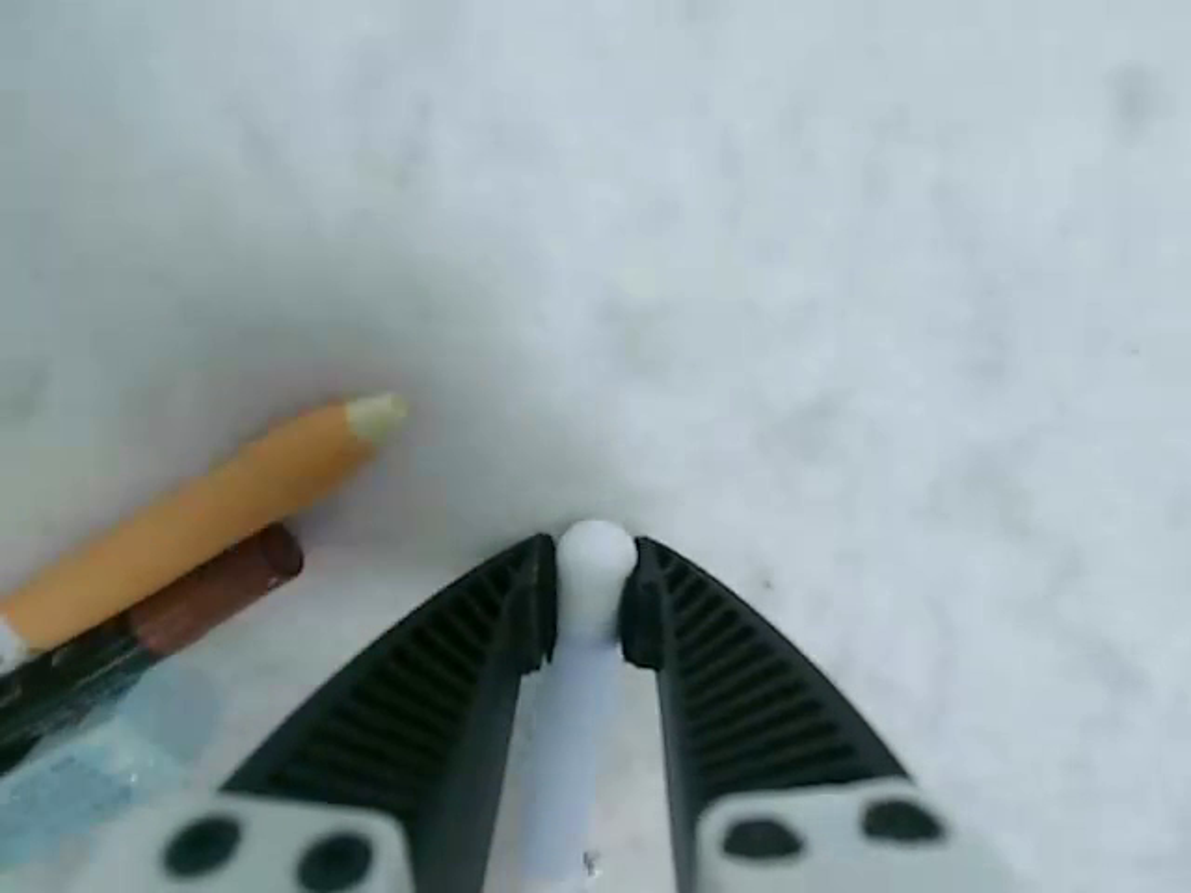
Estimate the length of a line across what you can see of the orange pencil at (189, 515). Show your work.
Actual span ≈ 1.1 cm
Edge pixels: (175, 492), (213, 556)
Span in pixels = √((213 - 175)² + (556 - 492)²) = 74 px
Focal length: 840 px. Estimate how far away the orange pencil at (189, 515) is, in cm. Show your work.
Depth = focal length × actual span / span in pixels = 840 × 1.1 / 74 = 12.5 cm
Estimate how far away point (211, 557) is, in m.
0.126
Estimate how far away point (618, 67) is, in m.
0.098
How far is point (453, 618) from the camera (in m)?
0.109
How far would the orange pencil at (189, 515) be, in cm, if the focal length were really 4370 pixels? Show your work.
Depth = focal length × actual span / span in pixels = 4370 × 1.1 / 74 = 65.0 cm
